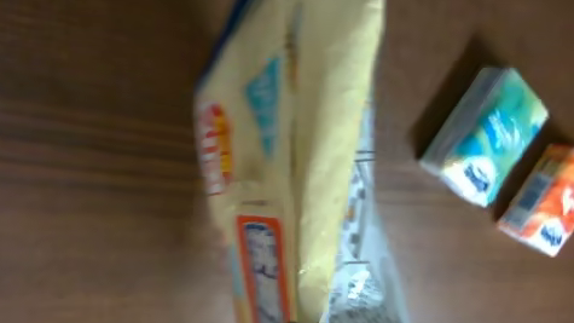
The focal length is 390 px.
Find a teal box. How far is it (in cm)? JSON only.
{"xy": [485, 136], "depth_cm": 24.0}
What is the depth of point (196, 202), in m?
0.214
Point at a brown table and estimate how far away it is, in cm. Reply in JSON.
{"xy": [67, 225], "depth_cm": 19.3}
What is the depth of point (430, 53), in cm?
23.8
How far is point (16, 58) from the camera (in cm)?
16.3
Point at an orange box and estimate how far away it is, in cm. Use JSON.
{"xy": [551, 201], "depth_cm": 29.1}
